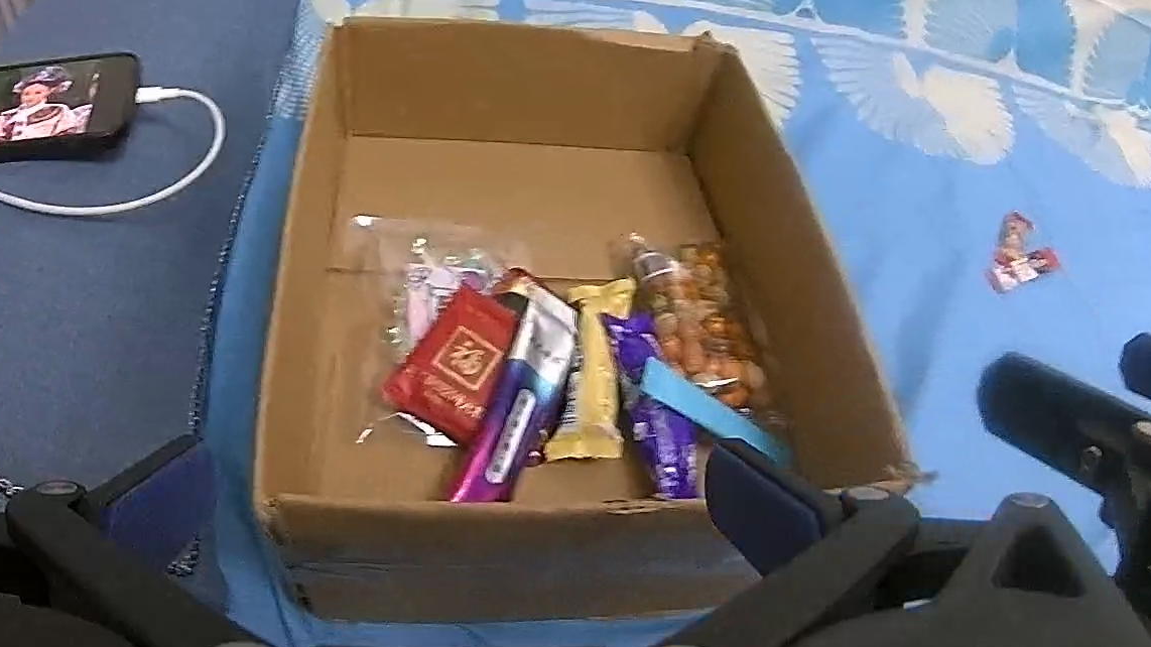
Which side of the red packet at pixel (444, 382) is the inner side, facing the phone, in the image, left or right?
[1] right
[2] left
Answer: 2
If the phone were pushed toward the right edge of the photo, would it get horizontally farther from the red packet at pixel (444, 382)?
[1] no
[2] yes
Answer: 1
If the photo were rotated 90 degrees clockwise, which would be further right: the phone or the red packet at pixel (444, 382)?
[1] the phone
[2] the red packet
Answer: 1
